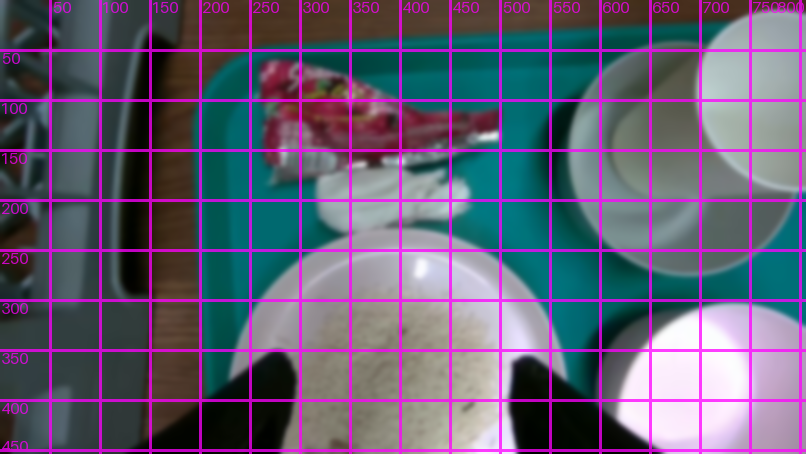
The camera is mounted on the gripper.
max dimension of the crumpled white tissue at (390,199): 3.3 inches
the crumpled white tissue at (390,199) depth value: 8.7 inches
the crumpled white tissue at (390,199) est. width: 1.2 inches
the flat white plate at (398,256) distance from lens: 9.1 inches
